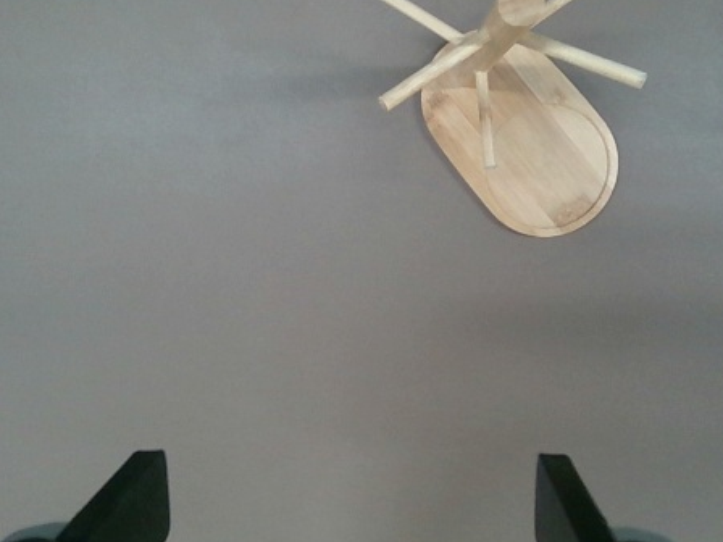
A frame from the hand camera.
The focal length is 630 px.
Prompt: From the camera, how far is the spot at 323,83? Use cm.
Response: 60.7cm

Prompt: From the camera, how far is the spot at 670,336? Use cm.
Response: 62.6cm

Prompt: What distance is the spot at 36,162 from the camera at? Use cm.
Response: 64.1cm

Prompt: How distant is the spot at 218,383 from the spot at 36,162? Use cm.
Response: 29.1cm

Prompt: If you measured from the camera, would the spot at 129,478 or the spot at 229,63 be closer?
Response: the spot at 129,478

Prompt: Find the distance between the spot at 213,341 and the spot at 670,336. Use cm.
Response: 47.1cm

